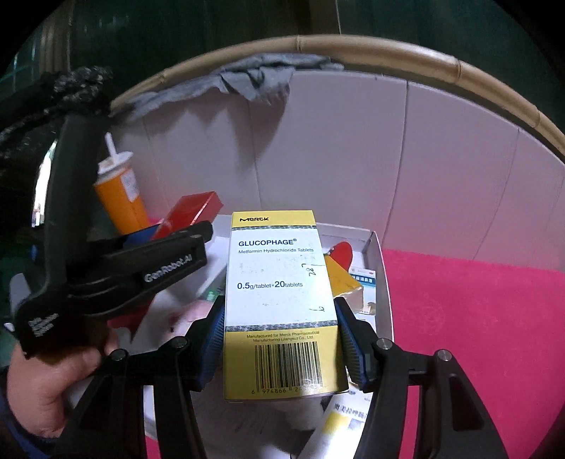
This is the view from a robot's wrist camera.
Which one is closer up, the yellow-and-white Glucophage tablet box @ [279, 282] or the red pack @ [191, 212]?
the yellow-and-white Glucophage tablet box
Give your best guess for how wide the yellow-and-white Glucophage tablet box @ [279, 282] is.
55 mm
